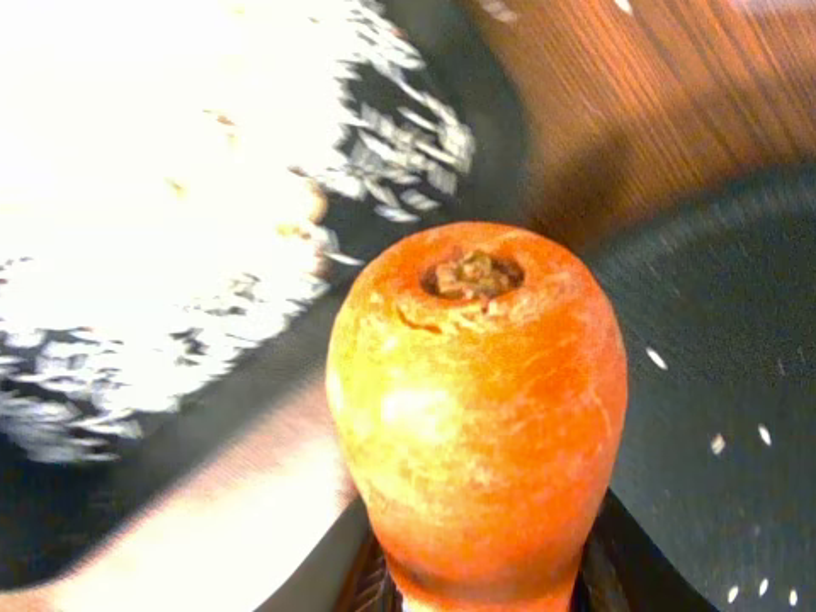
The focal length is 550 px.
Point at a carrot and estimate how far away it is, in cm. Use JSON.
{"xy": [476, 356], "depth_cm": 6.2}
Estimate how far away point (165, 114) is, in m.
0.144
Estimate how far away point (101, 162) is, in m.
0.145
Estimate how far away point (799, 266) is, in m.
0.203
